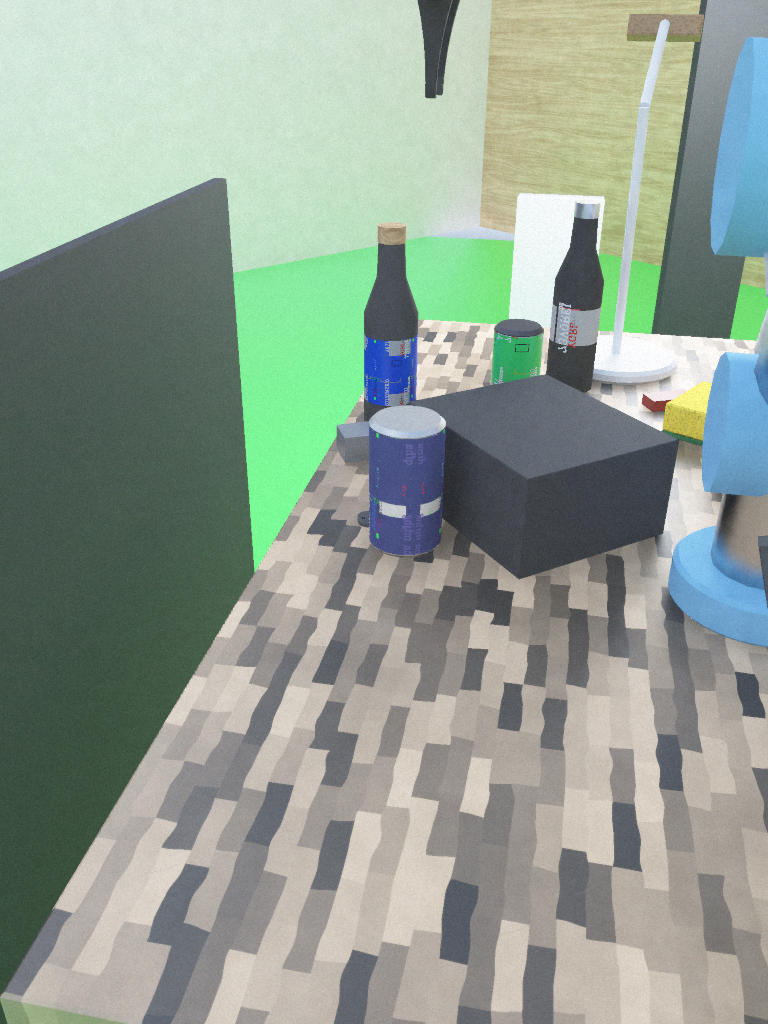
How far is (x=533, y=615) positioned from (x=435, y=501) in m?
0.13

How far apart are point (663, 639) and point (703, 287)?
185.0cm

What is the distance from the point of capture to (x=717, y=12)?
6.745ft

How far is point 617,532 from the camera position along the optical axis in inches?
32.57

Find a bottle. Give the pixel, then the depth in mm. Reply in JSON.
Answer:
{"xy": [577, 303], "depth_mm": 1122}

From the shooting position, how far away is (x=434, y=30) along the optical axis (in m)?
1.02

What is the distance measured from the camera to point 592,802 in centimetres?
56.8

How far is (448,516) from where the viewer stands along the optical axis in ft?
2.86

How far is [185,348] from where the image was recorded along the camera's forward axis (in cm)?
133.3

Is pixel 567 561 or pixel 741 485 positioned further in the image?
pixel 567 561

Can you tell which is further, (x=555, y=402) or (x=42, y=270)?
(x=42, y=270)

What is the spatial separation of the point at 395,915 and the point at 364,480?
1.719 ft

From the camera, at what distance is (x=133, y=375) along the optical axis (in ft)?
3.86

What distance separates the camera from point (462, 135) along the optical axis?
17.312 feet

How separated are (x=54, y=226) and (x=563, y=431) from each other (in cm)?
366.9

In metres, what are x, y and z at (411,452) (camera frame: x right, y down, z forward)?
(0.023, -0.050, 0.768)

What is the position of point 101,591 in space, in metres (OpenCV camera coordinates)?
(-0.352, 0.099, 1.148)

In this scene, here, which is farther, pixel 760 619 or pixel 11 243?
pixel 11 243
